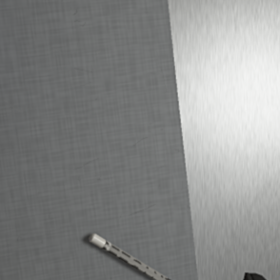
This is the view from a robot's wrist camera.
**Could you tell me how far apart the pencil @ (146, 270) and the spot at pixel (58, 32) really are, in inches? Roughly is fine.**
8 inches

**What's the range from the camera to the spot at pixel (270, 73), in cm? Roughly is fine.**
41 centimeters

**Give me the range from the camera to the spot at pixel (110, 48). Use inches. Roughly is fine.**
14 inches

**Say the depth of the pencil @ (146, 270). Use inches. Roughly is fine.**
15 inches

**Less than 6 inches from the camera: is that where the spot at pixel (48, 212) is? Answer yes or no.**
no

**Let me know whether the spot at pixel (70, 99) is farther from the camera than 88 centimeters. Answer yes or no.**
no

